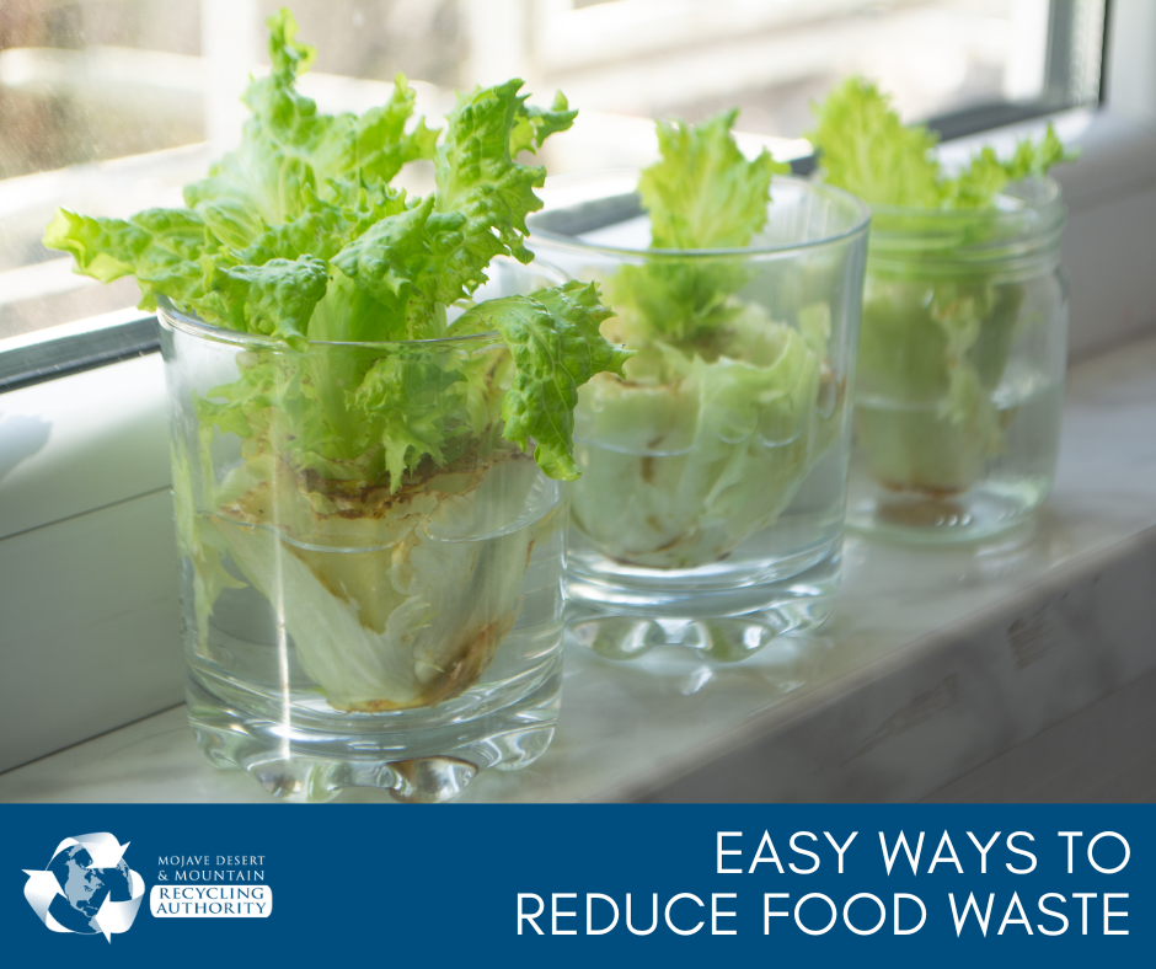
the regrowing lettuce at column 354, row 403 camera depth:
41.0 cm
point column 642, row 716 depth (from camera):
48.9 cm
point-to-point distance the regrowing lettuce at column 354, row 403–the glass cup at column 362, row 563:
3.3 cm
